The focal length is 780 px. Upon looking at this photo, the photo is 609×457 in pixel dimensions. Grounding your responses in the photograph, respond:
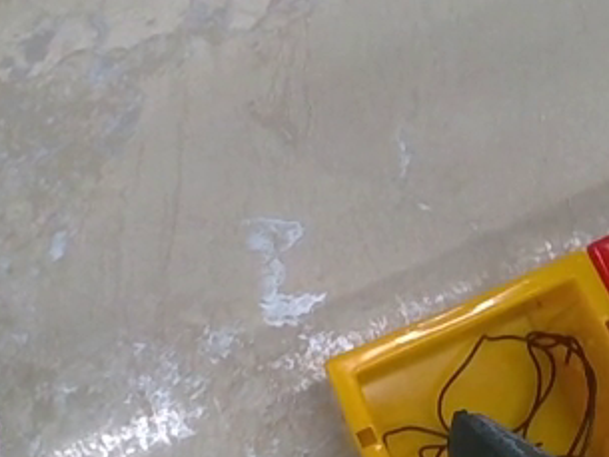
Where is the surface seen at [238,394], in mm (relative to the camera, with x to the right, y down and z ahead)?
(-34, 84, 388)

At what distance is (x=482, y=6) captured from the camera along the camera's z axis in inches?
17.36

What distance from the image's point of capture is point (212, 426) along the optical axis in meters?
0.384

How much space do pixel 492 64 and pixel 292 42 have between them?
0.108m

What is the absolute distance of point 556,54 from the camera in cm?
43.5

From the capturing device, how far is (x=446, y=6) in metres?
0.441

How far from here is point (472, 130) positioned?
1.390 feet

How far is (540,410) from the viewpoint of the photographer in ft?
1.250

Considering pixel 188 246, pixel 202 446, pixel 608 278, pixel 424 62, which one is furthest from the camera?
pixel 424 62

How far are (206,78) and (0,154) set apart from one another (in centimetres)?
11.9

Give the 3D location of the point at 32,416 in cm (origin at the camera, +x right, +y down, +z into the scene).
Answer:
(-13.9, 9.6, 38.3)

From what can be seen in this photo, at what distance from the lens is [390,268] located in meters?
0.405

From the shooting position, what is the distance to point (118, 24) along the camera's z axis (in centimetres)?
43.6

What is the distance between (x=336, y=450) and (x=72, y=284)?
0.526ft

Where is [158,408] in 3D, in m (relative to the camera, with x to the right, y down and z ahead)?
(-0.074, 0.091, 0.385)

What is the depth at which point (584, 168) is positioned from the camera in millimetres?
419

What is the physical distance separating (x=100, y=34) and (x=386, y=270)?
0.667 feet

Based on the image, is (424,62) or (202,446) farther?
(424,62)

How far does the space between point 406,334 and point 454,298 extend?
0.297 feet

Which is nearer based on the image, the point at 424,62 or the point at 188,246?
the point at 188,246

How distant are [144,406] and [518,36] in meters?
0.280

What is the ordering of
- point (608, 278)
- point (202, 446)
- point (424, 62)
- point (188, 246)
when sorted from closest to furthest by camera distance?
point (608, 278) → point (202, 446) → point (188, 246) → point (424, 62)
